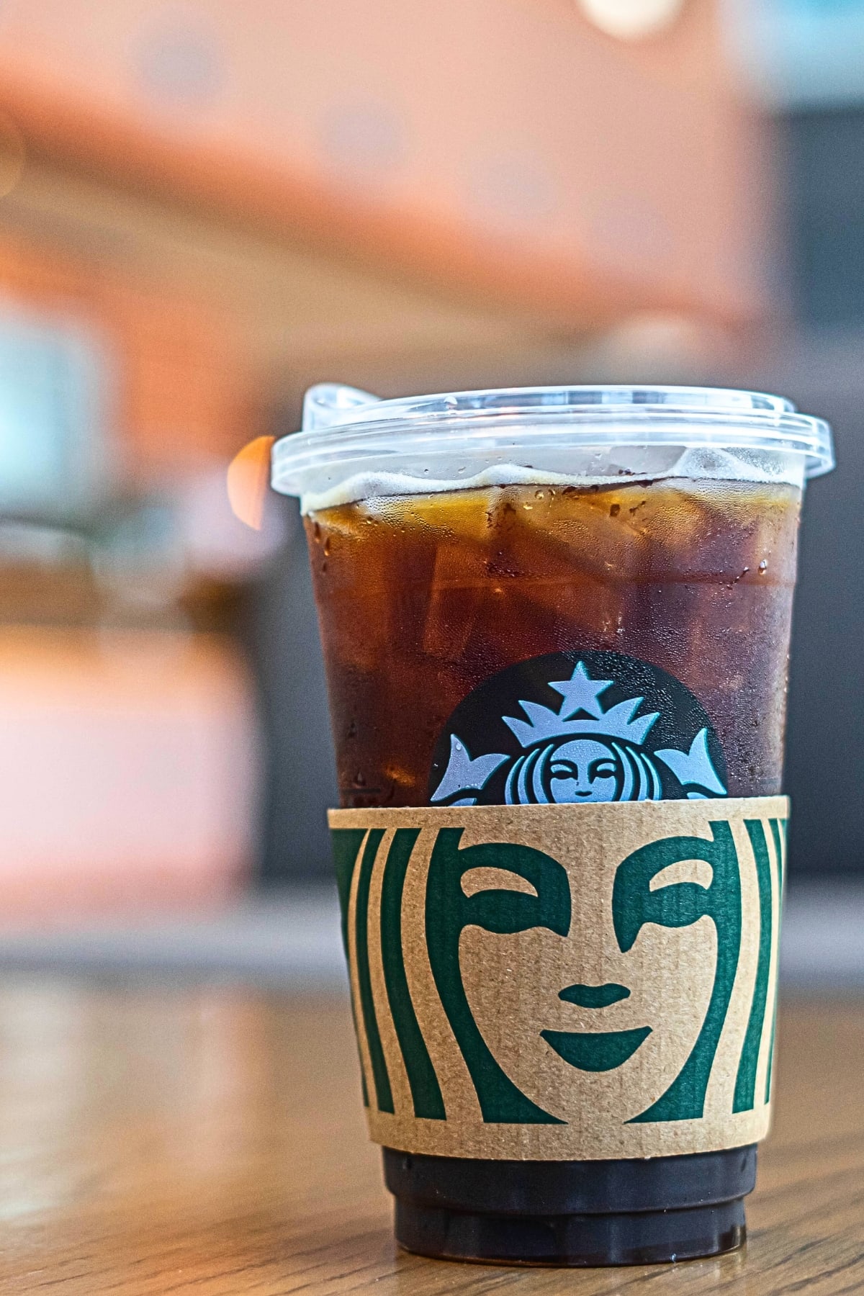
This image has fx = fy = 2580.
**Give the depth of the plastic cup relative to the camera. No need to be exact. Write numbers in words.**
Forty-five centimetres

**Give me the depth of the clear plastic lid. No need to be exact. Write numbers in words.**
Forty-seven centimetres

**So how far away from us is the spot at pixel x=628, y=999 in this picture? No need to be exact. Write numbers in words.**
Forty-five centimetres

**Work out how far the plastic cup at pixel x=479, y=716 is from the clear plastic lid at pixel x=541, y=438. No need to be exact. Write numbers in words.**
Five centimetres

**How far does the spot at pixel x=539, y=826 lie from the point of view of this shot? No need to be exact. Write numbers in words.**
Forty-five centimetres

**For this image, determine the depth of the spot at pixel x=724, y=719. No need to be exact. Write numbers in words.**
Forty-six centimetres

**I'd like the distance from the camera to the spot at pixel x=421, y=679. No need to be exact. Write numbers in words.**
Forty-six centimetres

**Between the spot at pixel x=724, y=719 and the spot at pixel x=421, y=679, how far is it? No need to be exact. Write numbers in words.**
Five centimetres

